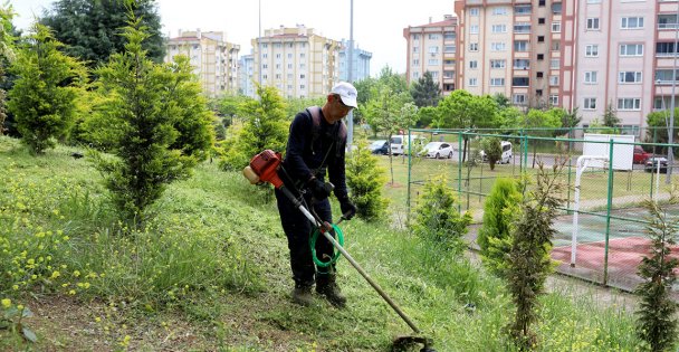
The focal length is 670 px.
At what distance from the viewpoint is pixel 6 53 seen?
29.0 ft

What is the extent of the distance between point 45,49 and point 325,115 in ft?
23.8

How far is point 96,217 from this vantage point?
565 centimetres

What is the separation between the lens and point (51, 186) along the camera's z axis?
22.6 ft

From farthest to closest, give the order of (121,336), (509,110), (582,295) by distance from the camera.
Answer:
(509,110) > (582,295) > (121,336)

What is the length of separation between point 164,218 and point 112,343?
2565 mm

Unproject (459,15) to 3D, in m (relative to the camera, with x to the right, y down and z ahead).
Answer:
(11.63, -15.58, 65.12)

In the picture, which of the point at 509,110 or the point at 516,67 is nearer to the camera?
the point at 509,110

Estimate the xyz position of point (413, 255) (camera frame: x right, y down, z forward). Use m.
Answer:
(0.86, 0.92, 7.77)

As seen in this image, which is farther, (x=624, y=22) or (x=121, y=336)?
(x=624, y=22)

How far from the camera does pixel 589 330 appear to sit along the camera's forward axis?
5418 millimetres

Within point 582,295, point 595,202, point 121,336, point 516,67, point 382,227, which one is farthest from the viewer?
point 516,67

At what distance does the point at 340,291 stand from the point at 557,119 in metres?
43.8

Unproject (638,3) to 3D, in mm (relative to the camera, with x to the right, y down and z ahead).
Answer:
(21202, -12206, 47719)

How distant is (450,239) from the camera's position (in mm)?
9742

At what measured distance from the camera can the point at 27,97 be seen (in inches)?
403

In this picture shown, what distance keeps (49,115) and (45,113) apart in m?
0.23

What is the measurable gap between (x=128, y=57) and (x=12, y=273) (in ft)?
8.42

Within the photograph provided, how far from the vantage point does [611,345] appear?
19.1 feet

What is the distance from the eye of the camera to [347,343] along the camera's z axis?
15.2ft

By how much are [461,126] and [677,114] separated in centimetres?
1319

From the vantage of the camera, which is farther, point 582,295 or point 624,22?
point 624,22

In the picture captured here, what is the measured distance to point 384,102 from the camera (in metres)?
36.2
